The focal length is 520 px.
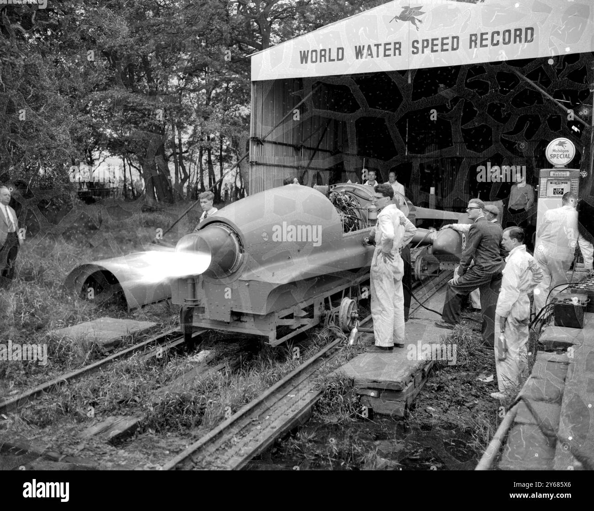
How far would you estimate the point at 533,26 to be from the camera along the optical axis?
9.34m

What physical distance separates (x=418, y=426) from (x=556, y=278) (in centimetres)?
414

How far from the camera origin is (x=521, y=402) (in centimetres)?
410

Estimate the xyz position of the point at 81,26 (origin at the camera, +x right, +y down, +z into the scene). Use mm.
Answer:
(-5136, -5451, 12477)

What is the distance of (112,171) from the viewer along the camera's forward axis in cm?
2069

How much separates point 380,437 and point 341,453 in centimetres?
54

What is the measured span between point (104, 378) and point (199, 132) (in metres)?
10.2

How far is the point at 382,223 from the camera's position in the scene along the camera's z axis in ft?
20.0

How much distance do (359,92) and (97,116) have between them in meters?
7.71

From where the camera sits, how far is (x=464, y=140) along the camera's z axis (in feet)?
59.0

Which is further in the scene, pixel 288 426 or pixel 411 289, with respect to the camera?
pixel 411 289

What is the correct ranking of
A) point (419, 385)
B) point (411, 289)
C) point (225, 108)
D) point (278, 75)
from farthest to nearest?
point (225, 108), point (278, 75), point (411, 289), point (419, 385)

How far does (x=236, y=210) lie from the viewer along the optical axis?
601 centimetres

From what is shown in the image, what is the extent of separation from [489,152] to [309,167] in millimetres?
6191

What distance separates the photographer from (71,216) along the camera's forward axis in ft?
43.3

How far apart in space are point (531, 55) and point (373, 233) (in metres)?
5.38

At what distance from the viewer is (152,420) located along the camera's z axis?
4.69m

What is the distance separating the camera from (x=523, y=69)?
12367 millimetres

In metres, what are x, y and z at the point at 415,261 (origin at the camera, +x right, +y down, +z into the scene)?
(2.11, 0.11, 9.31)

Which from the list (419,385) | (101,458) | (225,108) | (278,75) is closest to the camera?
(101,458)

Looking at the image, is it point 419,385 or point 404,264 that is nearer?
point 419,385

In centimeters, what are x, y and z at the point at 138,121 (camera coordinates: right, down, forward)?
(-461, -390, 1524)

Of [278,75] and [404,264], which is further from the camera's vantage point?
[278,75]
